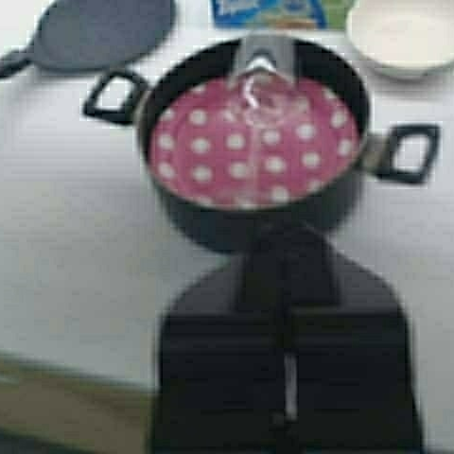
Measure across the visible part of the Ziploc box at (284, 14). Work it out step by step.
True span ≈ 17.7 cm
Opposite edges: (213, 14), (346, 14)
Span in the image = 346 − 213 = 133 px
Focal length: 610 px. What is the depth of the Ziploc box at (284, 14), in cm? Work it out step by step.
Distance = focal length × true span ÷ span in the image = 610 × 17.7 ÷ 133 = 81.2 cm
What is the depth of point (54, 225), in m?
0.662
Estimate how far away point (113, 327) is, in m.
0.592
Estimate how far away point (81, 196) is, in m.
0.682
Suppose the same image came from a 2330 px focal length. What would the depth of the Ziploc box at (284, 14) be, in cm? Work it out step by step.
Distance = focal length × true span ÷ span in the image = 2330 × 17.7 ÷ 133 = 310.1 cm
